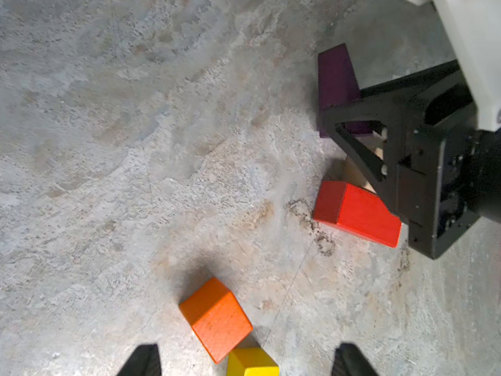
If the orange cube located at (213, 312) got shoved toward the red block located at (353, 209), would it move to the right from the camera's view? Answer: yes
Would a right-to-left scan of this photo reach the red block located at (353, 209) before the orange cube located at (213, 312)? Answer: yes
